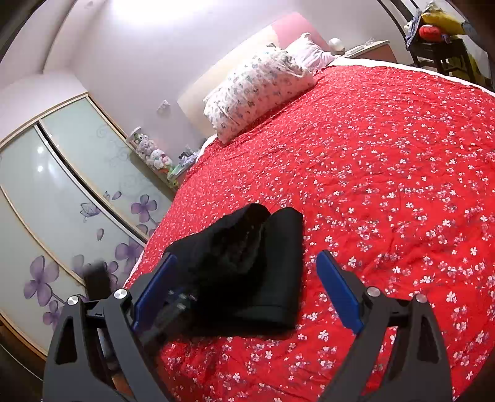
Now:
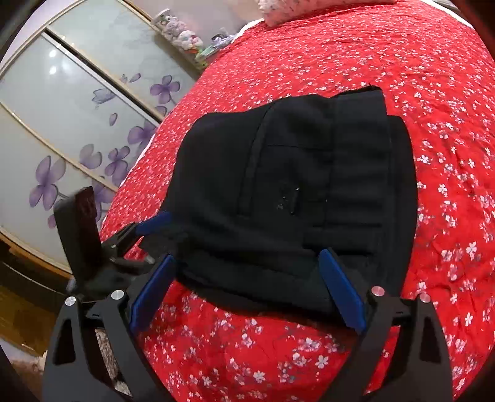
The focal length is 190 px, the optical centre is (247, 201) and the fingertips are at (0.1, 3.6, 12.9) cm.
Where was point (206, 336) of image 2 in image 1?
[204, 365]
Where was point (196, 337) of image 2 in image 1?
[195, 369]
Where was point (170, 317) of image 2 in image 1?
[176, 365]
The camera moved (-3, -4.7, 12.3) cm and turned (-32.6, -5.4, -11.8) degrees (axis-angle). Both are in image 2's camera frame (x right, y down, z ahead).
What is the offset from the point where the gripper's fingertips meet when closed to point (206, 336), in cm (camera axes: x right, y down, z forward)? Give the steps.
In image 1: (204, 365)
Lens distortion: too large to triangulate
Estimated depth ~ 13.2 cm
Right of the camera ~ -3.6 cm
Down from the camera ~ 11.8 cm
From the fingertips = (right, down, depth) - fingertips = (-3.6, 11.8, 13.2) - (0.1, 3.6, 12.9) = (-3.7, 8.2, 0.3) cm
Would the fingertips close on that exact spot? no
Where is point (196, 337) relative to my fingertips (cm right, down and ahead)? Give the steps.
In image 1: (195, 369)
Lens distortion: too large to triangulate
Estimated depth ~ 13.7 cm
Right of the camera ~ -4.7 cm
Down from the camera ~ 12.5 cm
From the fingertips = (right, down, depth) - fingertips = (-4.7, 12.5, 13.7) - (0.1, 3.6, 12.9) = (-4.8, 8.9, 0.8) cm
Would the fingertips close on that exact spot? no
